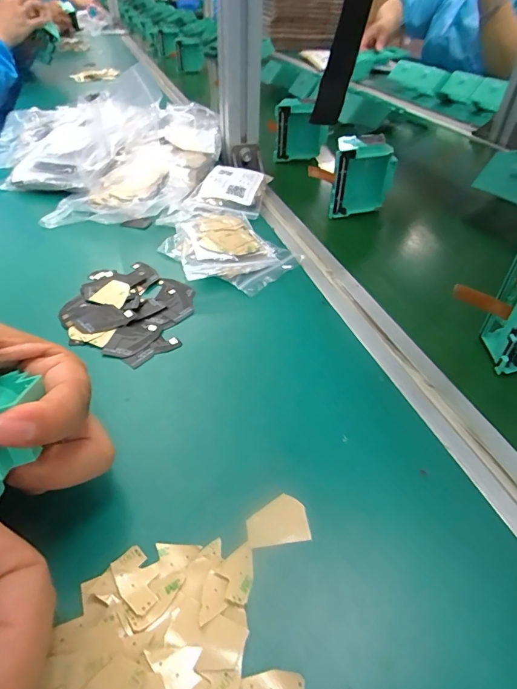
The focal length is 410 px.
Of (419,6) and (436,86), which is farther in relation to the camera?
(419,6)

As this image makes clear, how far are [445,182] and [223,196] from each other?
311 mm

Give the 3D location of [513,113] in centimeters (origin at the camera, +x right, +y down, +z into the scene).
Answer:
(38.7, -35.0, 62.1)

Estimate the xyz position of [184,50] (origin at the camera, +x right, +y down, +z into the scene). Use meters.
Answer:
(-0.196, -0.783, 1.091)

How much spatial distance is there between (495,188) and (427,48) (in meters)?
0.951

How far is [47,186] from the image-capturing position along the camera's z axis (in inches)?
18.57

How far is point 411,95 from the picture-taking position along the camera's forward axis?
93.0cm

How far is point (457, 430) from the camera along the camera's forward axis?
0.784 feet

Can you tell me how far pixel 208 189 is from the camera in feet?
1.476

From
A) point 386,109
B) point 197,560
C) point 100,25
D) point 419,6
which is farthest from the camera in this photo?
point 100,25

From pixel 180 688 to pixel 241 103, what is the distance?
529mm

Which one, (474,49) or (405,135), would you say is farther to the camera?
(474,49)

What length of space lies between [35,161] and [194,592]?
0.500 m

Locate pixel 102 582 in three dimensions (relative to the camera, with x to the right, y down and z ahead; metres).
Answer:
(-0.067, 0.103, 0.176)

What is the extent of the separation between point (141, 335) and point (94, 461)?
12.8 centimetres

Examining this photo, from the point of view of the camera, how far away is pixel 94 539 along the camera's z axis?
189mm

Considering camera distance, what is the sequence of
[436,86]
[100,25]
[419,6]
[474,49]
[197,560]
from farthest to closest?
1. [100,25]
2. [419,6]
3. [474,49]
4. [436,86]
5. [197,560]

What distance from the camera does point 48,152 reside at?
477 mm

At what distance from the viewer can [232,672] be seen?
0.506 feet

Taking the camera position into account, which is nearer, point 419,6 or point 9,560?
point 9,560

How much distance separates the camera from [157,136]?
1.626 feet

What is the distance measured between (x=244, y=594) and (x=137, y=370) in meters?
0.154

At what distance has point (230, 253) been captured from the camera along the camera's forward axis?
34.9 centimetres
